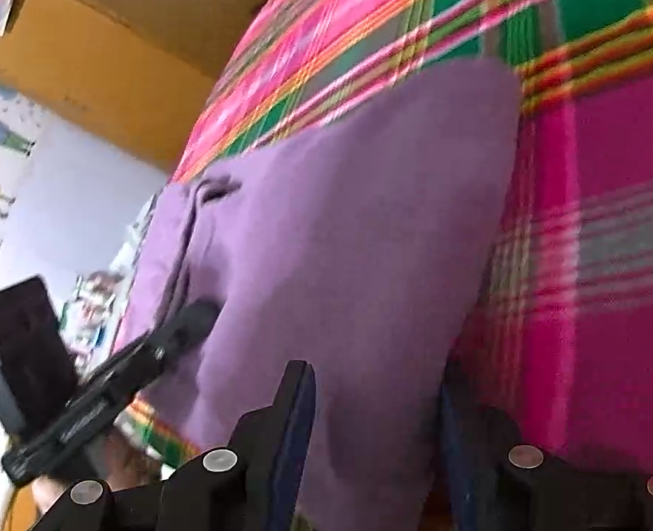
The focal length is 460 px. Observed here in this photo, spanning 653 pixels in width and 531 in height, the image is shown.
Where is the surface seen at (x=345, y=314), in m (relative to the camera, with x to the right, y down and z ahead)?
(0.006, 0.016, 0.145)

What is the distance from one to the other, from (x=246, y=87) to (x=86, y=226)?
1.620m

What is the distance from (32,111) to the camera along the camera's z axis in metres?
1.714

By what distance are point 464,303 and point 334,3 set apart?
0.382 meters

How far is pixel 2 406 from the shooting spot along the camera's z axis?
21.1cm

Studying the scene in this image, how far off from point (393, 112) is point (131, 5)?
1.475 meters

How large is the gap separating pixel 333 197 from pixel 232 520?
12.5 centimetres

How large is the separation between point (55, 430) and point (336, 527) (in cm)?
16.7

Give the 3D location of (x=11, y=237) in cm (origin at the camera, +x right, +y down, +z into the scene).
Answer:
(-135.7, -10.7, 161.0)

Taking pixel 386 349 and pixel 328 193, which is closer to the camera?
pixel 386 349

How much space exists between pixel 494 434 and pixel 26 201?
82.81 inches

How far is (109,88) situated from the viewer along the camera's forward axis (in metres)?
1.411

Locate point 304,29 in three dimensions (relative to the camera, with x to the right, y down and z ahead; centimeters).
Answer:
(-2.9, -24.9, 43.8)

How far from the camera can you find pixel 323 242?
0.167 m

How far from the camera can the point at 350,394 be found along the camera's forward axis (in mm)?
129

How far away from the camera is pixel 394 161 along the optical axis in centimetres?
15.2

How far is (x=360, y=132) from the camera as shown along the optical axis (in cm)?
17.2

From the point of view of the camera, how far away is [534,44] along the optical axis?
152 millimetres

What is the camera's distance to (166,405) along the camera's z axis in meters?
0.271

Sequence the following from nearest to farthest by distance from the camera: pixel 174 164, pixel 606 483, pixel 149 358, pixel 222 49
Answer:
pixel 606 483 → pixel 149 358 → pixel 222 49 → pixel 174 164

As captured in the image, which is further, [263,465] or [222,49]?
[222,49]

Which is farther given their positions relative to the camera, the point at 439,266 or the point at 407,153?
the point at 407,153

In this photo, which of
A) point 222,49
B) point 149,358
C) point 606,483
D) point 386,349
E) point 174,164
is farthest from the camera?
point 174,164
